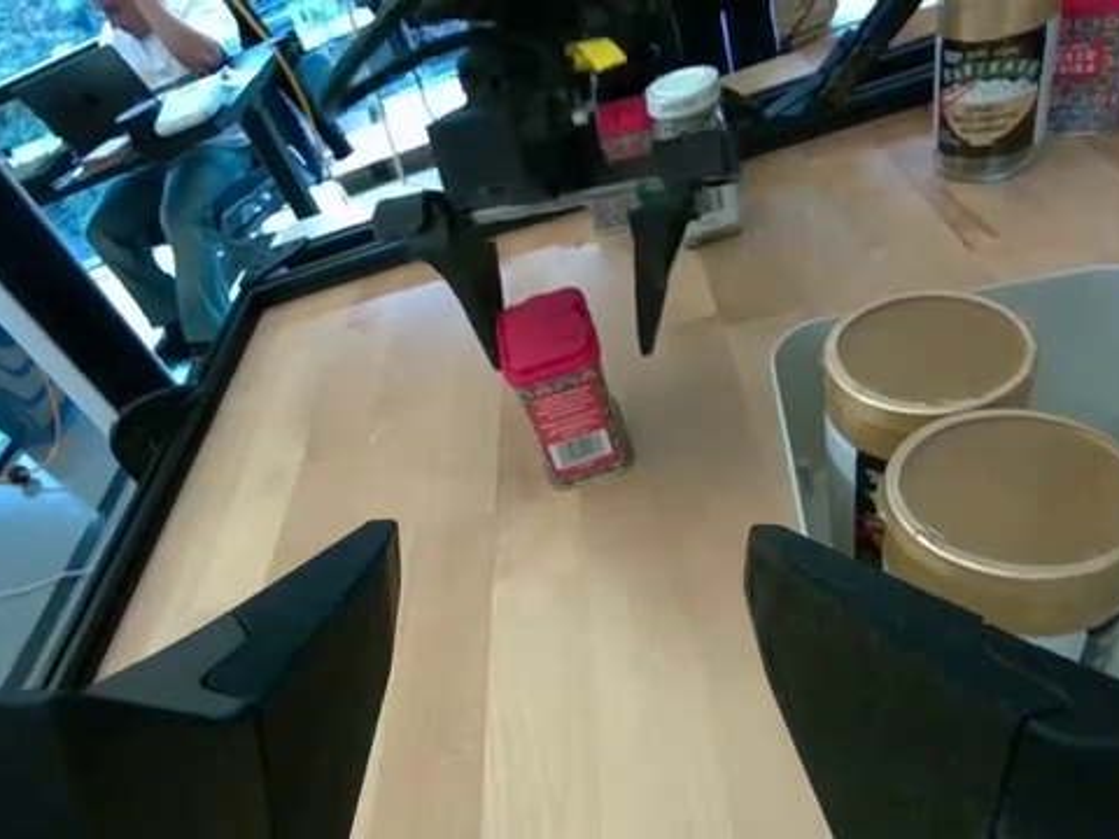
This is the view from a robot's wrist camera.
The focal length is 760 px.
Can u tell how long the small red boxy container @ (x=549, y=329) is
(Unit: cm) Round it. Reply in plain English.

At full length, the small red boxy container @ (x=549, y=329) measures close to 10 cm.

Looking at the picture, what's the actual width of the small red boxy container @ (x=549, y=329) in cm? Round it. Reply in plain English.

The width of the small red boxy container @ (x=549, y=329) is 4 cm.

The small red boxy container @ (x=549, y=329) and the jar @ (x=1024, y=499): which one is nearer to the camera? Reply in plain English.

Out of the small red boxy container @ (x=549, y=329) and the jar @ (x=1024, y=499), closest to the camera is the jar.

